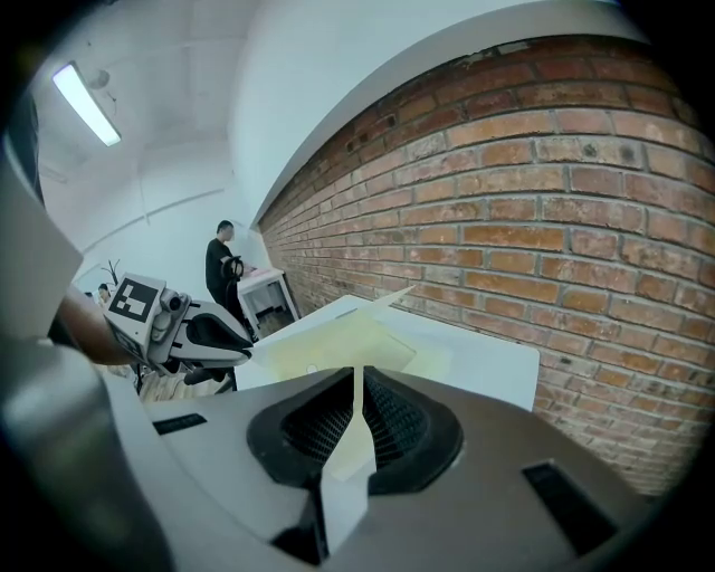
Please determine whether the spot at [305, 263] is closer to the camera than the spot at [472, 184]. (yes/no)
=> no
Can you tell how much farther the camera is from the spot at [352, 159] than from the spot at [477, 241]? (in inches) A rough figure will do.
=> 7 inches
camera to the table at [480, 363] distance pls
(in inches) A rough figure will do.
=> 13 inches
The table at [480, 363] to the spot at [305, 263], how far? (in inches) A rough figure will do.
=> 48 inches
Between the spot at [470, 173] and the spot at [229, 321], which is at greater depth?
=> the spot at [470, 173]
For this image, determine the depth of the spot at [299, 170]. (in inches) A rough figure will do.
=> 33 inches
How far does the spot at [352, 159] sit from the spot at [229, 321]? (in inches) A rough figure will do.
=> 25 inches
